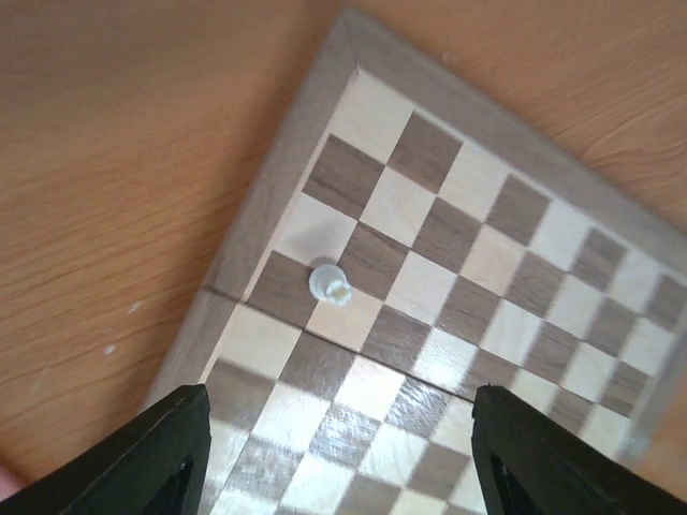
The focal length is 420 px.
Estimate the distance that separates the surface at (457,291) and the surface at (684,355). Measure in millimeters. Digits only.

168

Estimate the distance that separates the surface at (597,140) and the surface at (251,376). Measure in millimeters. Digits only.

244

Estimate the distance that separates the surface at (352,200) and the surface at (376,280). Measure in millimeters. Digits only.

41

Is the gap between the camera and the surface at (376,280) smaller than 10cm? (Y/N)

N

